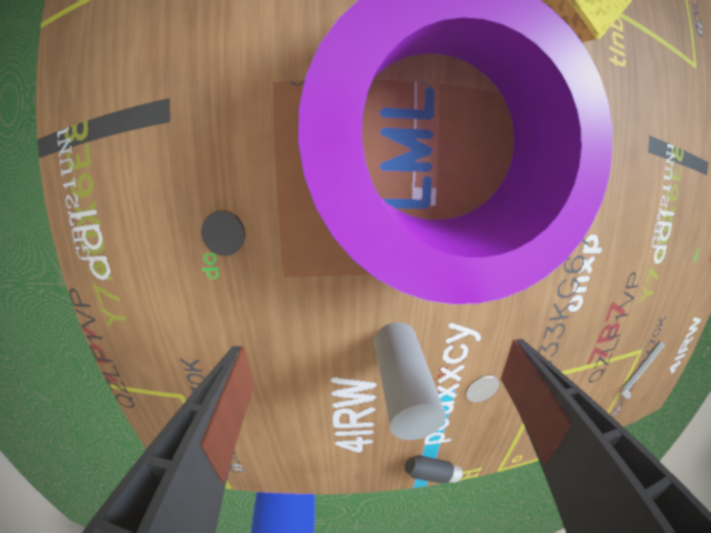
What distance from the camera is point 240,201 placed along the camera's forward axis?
0.133 metres

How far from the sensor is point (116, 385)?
0.567ft

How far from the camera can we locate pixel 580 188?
0.090 m

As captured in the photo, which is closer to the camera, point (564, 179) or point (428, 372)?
point (564, 179)

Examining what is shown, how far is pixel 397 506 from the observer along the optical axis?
1.664 meters

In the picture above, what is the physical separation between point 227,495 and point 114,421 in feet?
2.747

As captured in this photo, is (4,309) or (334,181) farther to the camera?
(4,309)

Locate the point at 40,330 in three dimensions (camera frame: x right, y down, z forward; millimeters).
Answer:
(-1572, 319, 1013)

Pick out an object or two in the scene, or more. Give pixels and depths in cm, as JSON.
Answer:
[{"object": "plug", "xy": [432, 470], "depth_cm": 19.8}, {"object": "cylinder", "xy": [407, 383], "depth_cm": 12.0}, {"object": "coin", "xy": [222, 233], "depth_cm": 13.6}, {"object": "hex key", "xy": [640, 370], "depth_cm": 20.2}]

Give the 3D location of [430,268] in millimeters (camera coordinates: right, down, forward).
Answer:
(24, 1, 98)

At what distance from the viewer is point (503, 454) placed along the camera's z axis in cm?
22.7

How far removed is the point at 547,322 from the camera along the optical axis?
0.171m

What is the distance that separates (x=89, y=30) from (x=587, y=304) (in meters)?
0.332

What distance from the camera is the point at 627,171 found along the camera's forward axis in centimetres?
13.6

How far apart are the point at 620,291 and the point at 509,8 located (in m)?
0.197

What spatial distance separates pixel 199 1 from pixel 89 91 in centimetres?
7.1

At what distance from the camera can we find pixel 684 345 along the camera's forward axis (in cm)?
21.0

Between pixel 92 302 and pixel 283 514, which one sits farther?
pixel 283 514
